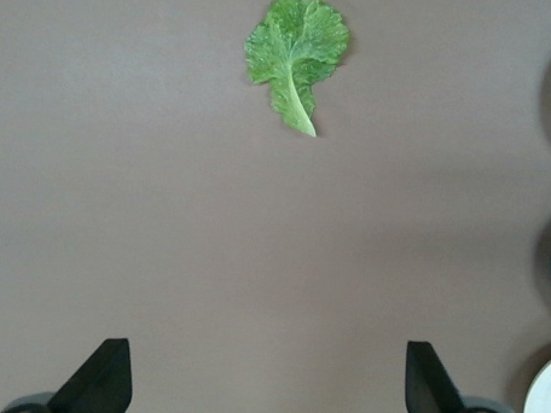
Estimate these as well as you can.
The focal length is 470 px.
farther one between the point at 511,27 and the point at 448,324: the point at 448,324
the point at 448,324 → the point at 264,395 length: 0.279 metres
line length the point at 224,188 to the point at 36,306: 0.325 metres
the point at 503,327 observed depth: 0.622 metres
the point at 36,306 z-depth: 0.686 metres
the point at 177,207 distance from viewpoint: 0.635 metres
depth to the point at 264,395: 0.679 metres
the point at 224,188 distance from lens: 0.623 metres
